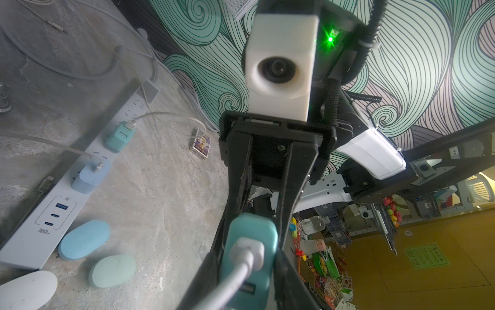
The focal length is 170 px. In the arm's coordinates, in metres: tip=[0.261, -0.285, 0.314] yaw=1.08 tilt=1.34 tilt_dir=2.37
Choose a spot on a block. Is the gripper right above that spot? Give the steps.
Block: at (233, 239)
Where the gripper would land: (244, 256)
Gap right in the image ≈ -0.012 m
Gap up in the image ≈ 0.005 m
Image right, in the arm's axes = (cos(yaw), sin(yaw)) = (cos(1.08), sin(1.08)) = (0.471, 0.882)
Image up, in the arm's axes = (-sin(yaw), cos(yaw)) = (-0.882, 0.471)
Move = gap right × image right + gap up × image up = -0.012 × (0.471, 0.882) + 0.005 × (-0.882, 0.471) = (-0.010, -0.008) m
New position = tip + move = (0.261, -0.285) + (-0.010, -0.008) = (0.251, -0.293) m
Length of the move = √((-0.010)² + (-0.008)²) = 0.013 m
Lined up (within 0.02 m)? 0.013 < 0.02, so yes
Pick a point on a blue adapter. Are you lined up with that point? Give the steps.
Blue adapter: at (91, 177)
Where the gripper would land: (244, 256)
Gap right in the image ≈ -0.072 m
Gap up in the image ≈ 0.125 m
Image right, in the arm's axes = (cos(yaw), sin(yaw)) = (cos(1.08), sin(1.08)) = (0.471, 0.882)
Image up, in the arm's axes = (-sin(yaw), cos(yaw)) = (-0.882, 0.471)
Move = gap right × image right + gap up × image up = -0.072 × (0.471, 0.882) + 0.125 × (-0.882, 0.471) = (-0.144, -0.005) m
New position = tip + move = (0.261, -0.285) + (-0.144, -0.005) = (0.117, -0.290) m
Length of the move = √((-0.144)² + (-0.005)²) = 0.144 m
Lined up (within 0.02 m)? 0.144 ≥ 0.02, so no
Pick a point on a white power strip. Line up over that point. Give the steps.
White power strip: at (54, 214)
Where the gripper would land: (244, 256)
Gap right in the image ≈ -0.083 m
Gap up in the image ≈ 0.081 m
Image right, in the arm's axes = (cos(yaw), sin(yaw)) = (cos(1.08), sin(1.08)) = (0.471, 0.882)
Image up, in the arm's axes = (-sin(yaw), cos(yaw)) = (-0.882, 0.471)
Move = gap right × image right + gap up × image up = -0.083 × (0.471, 0.882) + 0.081 × (-0.882, 0.471) = (-0.111, -0.035) m
New position = tip + move = (0.261, -0.285) + (-0.111, -0.035) = (0.150, -0.320) m
Length of the move = √((-0.111)² + (-0.035)²) = 0.116 m
Already lined up (within 0.02 m)? 0.116 ≥ 0.02, so no
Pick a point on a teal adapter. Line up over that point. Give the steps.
Teal adapter: at (119, 138)
Where the gripper would land: (244, 256)
Gap right in the image ≈ -0.070 m
Gap up in the image ≈ 0.204 m
Image right, in the arm's axes = (cos(yaw), sin(yaw)) = (cos(1.08), sin(1.08)) = (0.471, 0.882)
Image up, in the arm's axes = (-sin(yaw), cos(yaw)) = (-0.882, 0.471)
Move = gap right × image right + gap up × image up = -0.070 × (0.471, 0.882) + 0.204 × (-0.882, 0.471) = (-0.213, 0.034) m
New position = tip + move = (0.261, -0.285) + (-0.213, 0.034) = (0.048, -0.251) m
Length of the move = √((-0.213)² + 0.034²) = 0.216 m
Already lined up (within 0.02 m)? 0.216 ≥ 0.02, so no
